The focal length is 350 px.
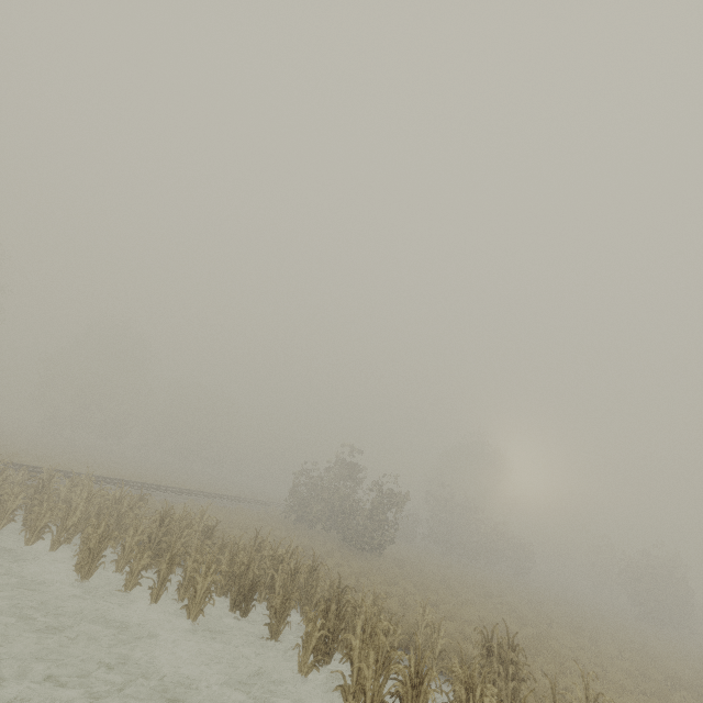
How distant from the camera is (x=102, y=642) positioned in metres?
7.40

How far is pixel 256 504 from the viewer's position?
34156 mm

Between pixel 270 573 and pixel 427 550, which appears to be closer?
pixel 270 573

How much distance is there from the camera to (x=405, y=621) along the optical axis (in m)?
11.8

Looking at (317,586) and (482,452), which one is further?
(482,452)

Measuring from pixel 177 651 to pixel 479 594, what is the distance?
60.8ft

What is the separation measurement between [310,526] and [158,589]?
19764mm

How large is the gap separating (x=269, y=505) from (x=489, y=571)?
2354 centimetres

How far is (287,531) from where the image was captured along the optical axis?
78.5 feet

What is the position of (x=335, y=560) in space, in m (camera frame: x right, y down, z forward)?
(-0.82, 10.81, 18.16)

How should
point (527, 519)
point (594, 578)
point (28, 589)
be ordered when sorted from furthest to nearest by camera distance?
1. point (527, 519)
2. point (594, 578)
3. point (28, 589)

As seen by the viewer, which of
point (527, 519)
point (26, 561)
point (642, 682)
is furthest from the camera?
point (527, 519)

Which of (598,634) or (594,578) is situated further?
(594,578)

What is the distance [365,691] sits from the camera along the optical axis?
6.39m
